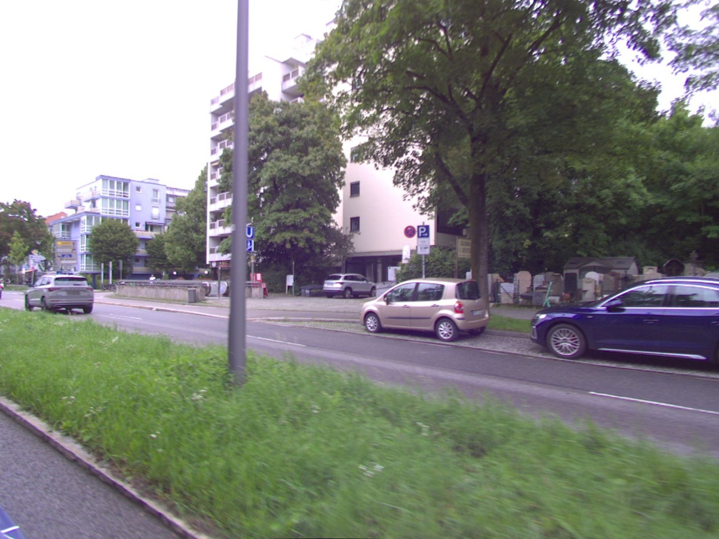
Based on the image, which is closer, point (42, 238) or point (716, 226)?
point (716, 226)

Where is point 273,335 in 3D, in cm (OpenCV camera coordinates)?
(-222, 164, 1141)

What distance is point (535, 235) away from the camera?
26419 millimetres

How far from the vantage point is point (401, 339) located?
11383 mm

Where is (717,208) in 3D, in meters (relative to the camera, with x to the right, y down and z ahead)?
(18.59, -3.11, 24.72)

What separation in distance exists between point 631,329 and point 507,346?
2.46 meters

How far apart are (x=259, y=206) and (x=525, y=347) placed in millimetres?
28580

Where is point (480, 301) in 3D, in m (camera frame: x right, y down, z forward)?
(3.14, 0.81, 11.97)

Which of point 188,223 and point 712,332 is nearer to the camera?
point 712,332

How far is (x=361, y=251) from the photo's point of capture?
117 ft

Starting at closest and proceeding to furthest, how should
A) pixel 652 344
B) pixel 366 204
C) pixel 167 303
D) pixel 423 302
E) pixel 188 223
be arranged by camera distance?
1. pixel 652 344
2. pixel 423 302
3. pixel 167 303
4. pixel 366 204
5. pixel 188 223

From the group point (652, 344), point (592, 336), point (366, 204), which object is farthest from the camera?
point (366, 204)

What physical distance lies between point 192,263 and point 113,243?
1465 centimetres

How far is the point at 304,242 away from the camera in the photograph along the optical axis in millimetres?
29393

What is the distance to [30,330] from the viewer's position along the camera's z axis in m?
8.00

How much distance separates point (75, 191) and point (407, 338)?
3237 inches

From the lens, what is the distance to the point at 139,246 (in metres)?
69.0

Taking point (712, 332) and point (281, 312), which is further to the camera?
point (281, 312)

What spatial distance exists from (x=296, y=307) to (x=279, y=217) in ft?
34.8

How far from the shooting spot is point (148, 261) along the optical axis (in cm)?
7051

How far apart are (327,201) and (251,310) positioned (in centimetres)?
1546

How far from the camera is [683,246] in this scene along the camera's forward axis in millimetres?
24591

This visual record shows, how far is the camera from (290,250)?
32.7m
